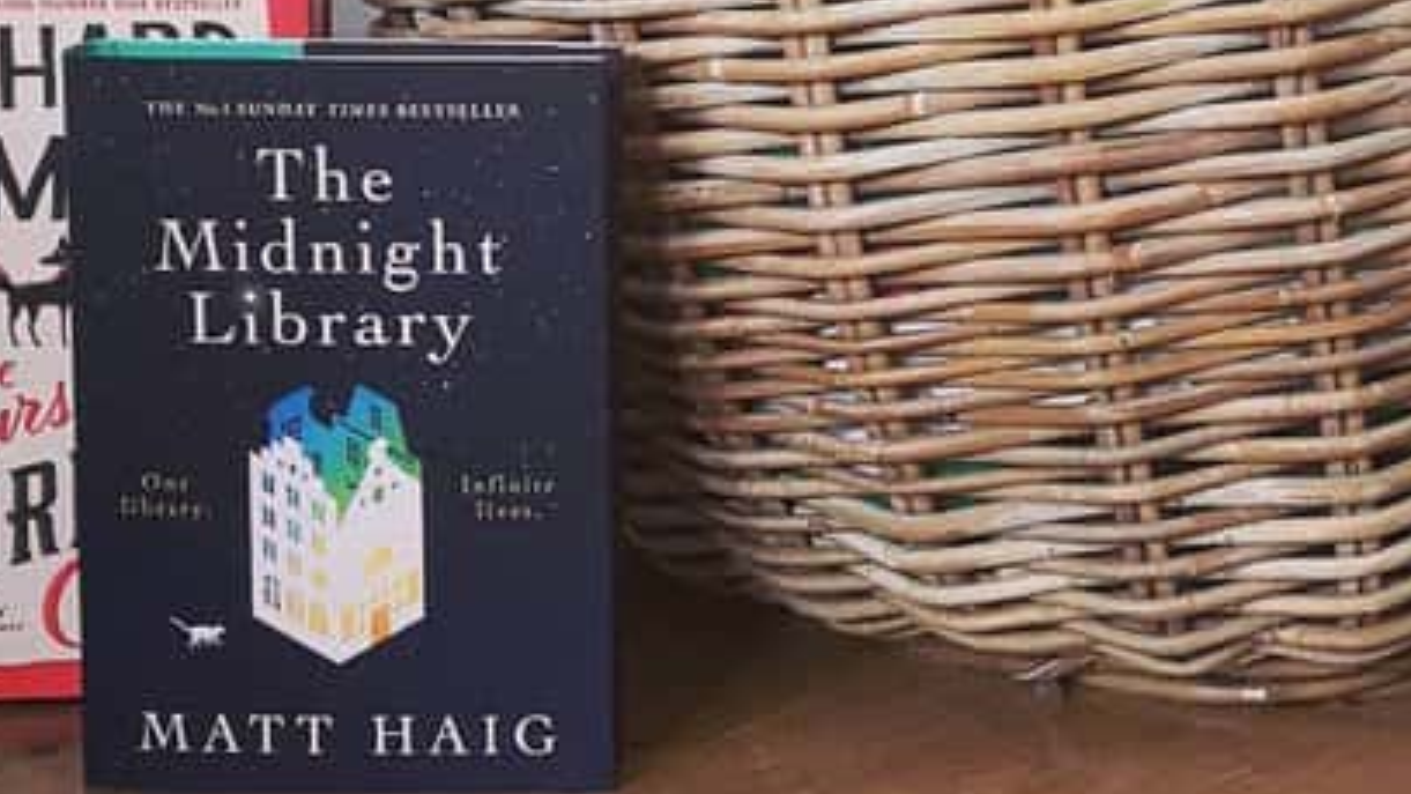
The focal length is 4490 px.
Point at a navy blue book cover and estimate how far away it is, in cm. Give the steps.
Position in the image: (344, 410)
Endpoints: (331, 43), (358, 785)
Span in the image = √((358 - 331)² + (785 - 43)²) = 742 px
Real span ≈ 22.1 cm
Depth = focal length · real span / span in the image = 4490 · 22.1 / 742 = 133.7 cm
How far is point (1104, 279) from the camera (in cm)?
133.8
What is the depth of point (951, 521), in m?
1.38
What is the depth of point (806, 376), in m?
1.38
